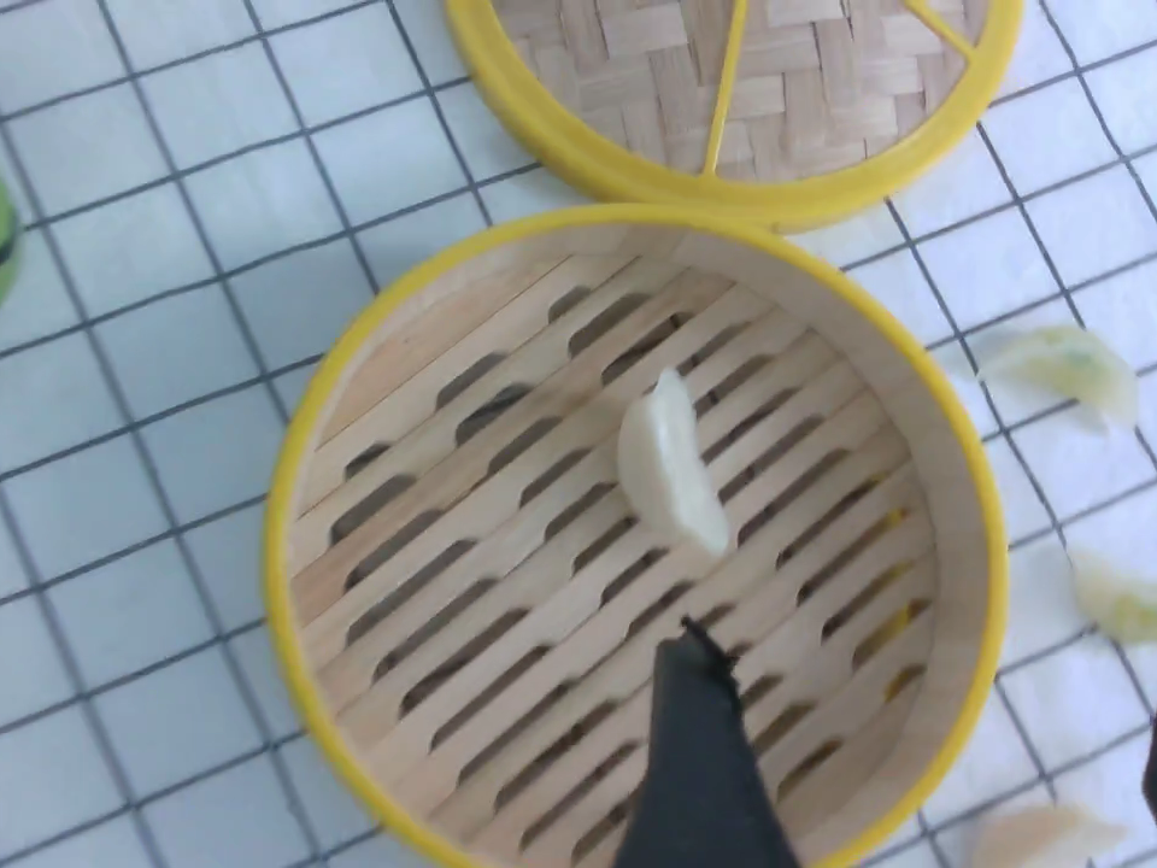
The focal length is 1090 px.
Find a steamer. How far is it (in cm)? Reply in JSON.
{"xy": [280, 544], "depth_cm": 30.6}
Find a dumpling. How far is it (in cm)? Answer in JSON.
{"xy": [669, 481], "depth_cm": 32.9}
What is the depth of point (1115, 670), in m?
0.41
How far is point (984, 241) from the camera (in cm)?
43.9
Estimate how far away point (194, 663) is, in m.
0.38
